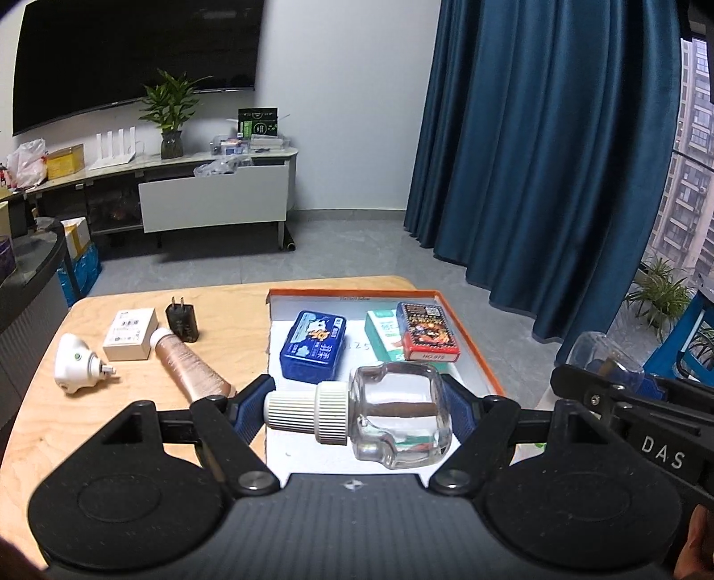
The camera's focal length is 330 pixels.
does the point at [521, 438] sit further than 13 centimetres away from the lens No
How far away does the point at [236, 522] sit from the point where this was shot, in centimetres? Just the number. 5
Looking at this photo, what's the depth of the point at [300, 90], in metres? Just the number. 1.40
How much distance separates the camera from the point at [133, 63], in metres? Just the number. 0.98
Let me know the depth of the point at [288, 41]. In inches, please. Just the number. 48
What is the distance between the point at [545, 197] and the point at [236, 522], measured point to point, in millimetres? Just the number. 1263
